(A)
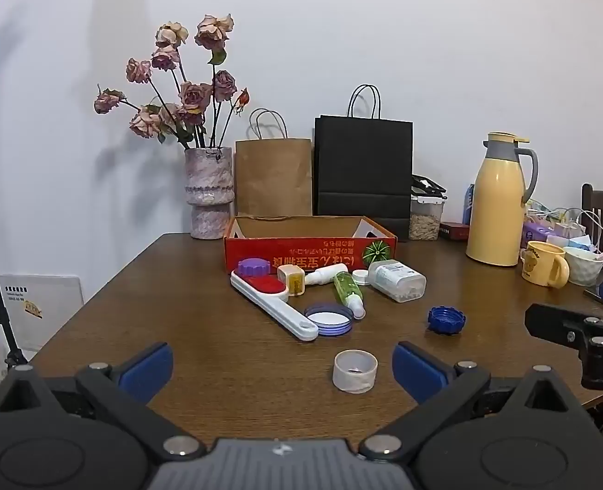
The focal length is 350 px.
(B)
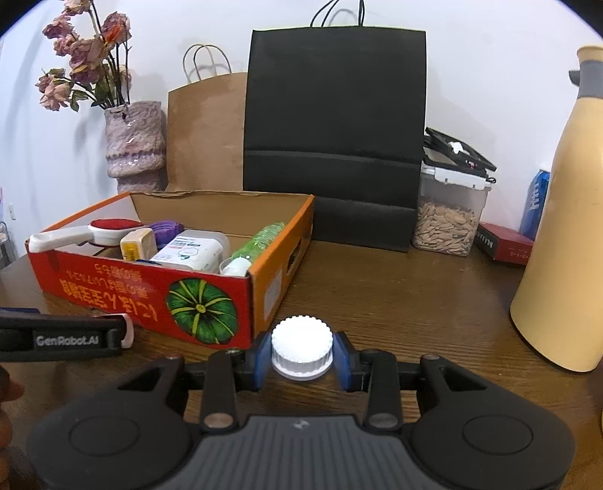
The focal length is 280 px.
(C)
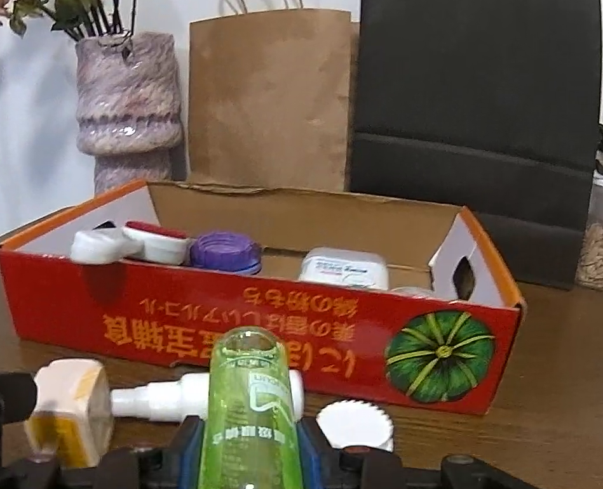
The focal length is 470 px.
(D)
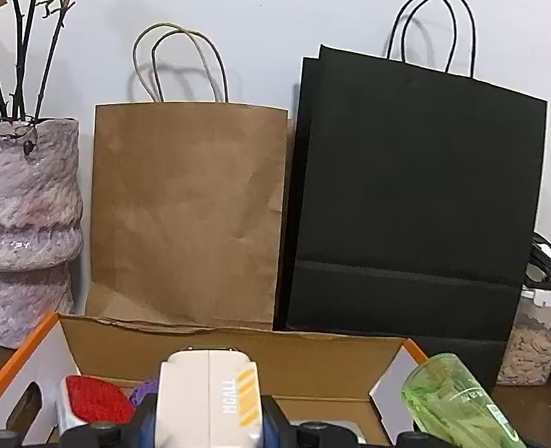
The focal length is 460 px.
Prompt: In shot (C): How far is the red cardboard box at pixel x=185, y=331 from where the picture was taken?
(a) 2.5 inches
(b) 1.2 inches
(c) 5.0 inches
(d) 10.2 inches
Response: d

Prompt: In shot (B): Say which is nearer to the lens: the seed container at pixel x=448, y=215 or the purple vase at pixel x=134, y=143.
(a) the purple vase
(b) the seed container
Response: b

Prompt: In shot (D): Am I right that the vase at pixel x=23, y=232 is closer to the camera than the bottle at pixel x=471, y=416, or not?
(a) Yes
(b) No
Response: b

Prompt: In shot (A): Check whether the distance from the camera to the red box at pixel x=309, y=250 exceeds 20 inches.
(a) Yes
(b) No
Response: a

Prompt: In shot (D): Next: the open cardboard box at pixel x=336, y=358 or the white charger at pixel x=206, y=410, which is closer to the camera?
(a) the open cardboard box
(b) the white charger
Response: b

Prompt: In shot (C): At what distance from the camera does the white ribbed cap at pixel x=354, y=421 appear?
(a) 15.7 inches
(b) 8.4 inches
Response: b

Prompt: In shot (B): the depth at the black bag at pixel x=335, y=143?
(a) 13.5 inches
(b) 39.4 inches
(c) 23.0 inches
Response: a

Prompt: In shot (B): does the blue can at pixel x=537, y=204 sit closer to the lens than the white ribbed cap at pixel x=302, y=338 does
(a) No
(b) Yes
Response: a

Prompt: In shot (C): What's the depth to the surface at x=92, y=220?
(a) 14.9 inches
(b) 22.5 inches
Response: a

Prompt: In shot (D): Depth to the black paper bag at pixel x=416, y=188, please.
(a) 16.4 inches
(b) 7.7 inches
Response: a

